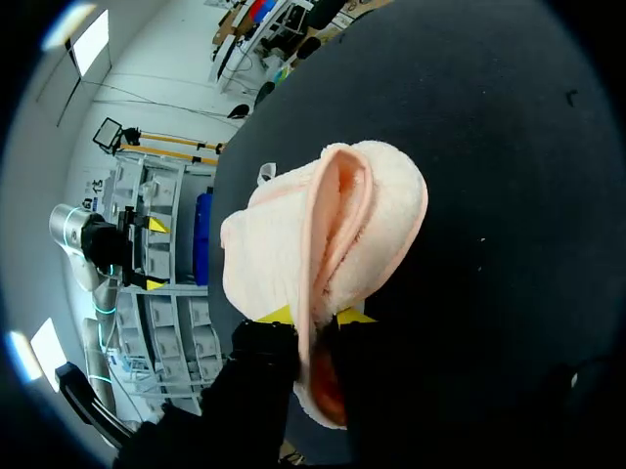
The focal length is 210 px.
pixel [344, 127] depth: 0.182 m
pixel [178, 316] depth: 1.584 m
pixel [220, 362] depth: 1.818 m
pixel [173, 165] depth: 1.550 m
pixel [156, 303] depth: 1.394 m
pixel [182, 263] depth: 1.832 m
